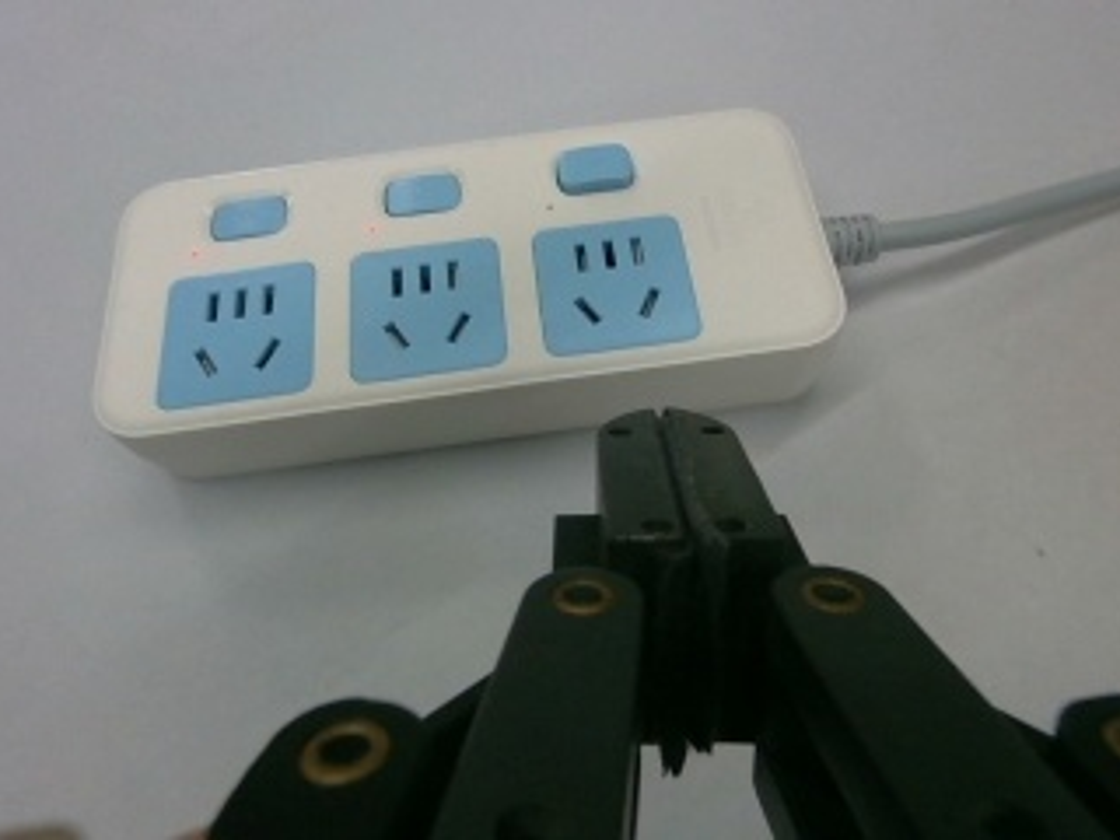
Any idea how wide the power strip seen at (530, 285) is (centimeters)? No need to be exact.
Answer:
7 centimeters.
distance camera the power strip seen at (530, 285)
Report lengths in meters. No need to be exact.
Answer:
0.17 meters.
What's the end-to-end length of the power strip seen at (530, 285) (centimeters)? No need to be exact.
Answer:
16 centimeters.
